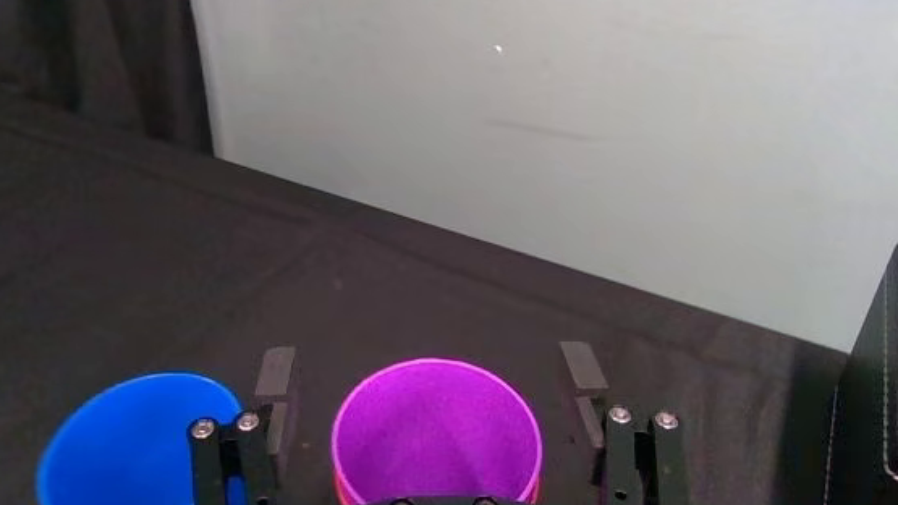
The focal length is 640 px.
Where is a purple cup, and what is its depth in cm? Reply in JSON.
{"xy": [424, 428], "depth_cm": 23.8}
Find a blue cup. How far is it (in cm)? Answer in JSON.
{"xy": [115, 475], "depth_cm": 23.2}
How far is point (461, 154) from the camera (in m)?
0.784
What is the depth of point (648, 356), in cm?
34.8
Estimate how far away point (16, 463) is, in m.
0.296
